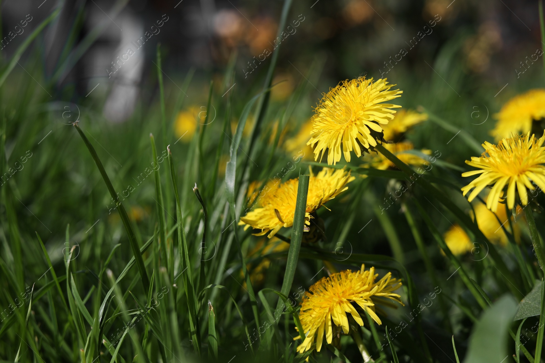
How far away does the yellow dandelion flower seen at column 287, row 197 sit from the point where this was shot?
It's 19.1 centimetres away.
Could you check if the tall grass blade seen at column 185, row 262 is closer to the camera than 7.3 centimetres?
no
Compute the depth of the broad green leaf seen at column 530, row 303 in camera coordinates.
Roughly 16.3 centimetres from the viewpoint.
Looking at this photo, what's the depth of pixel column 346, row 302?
16.4 centimetres from the camera.
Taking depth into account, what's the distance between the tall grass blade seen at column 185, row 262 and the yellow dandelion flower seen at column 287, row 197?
The distance is about 4.7 centimetres.
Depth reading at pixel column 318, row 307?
16.9 centimetres or so.
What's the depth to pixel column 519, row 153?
The camera is 15.9 centimetres from pixel column 519, row 153.
